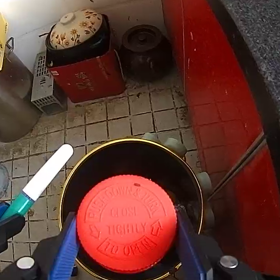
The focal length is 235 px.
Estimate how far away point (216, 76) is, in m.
0.344
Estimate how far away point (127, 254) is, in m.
0.098
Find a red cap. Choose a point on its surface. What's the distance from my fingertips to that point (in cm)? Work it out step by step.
Where the fingertips would meet: at (130, 225), depth ≈ 12.9 cm
Red cap: at (126, 229), depth ≈ 10.4 cm
Forward = object depth - fingertip depth = 10.4 - 12.9 = -2.5 cm
Right of the fingertips ≈ -0.2 cm
Down from the fingertips ≈ -0.5 cm
Total distance = sqrt(forward^2 + right^2 + down^2) = sqrt((-2.5)^2 + (-0.2)^2 + (-0.5)^2) = 2.6 cm
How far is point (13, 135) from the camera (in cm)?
102.7
